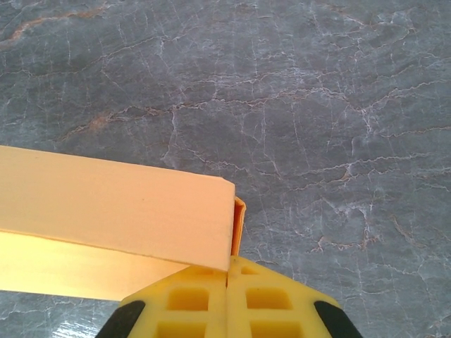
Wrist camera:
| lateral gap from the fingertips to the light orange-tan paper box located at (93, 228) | 43 mm left. |
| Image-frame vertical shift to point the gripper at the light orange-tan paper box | Up. |
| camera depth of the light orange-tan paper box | 87 mm. |
